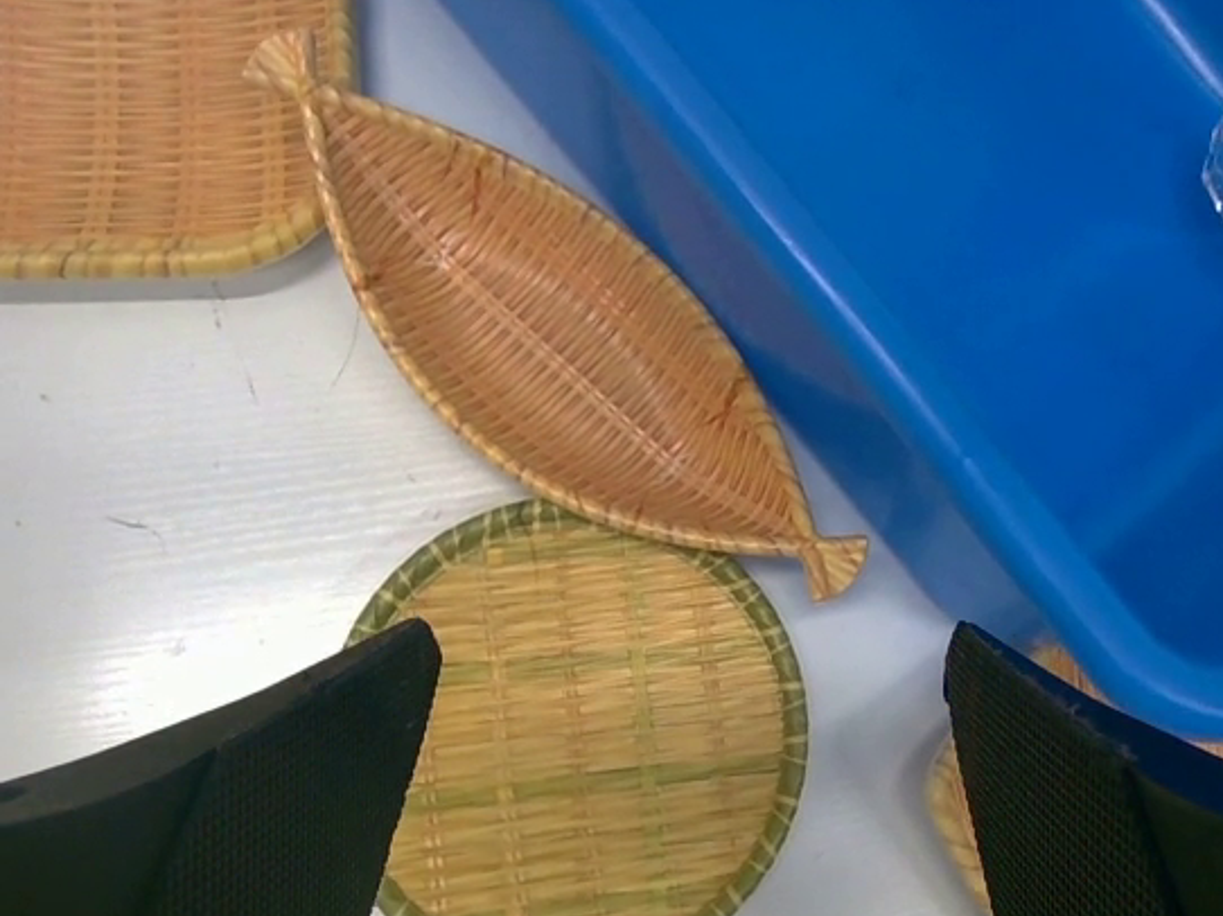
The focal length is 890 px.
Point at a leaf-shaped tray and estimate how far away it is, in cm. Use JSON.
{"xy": [533, 321], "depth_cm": 36.5}
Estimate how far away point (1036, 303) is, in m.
0.42
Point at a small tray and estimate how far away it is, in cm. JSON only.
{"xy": [610, 777], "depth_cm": 33.6}
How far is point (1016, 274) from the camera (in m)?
0.42
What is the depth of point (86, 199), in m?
0.33
